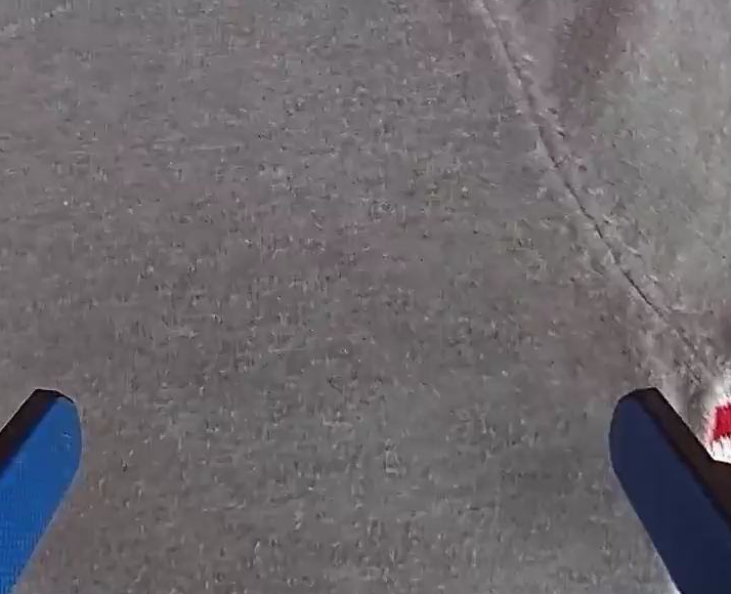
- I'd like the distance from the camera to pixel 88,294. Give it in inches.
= 6.3
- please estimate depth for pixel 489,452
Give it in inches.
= 6.0
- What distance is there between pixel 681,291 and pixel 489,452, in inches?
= 2.5
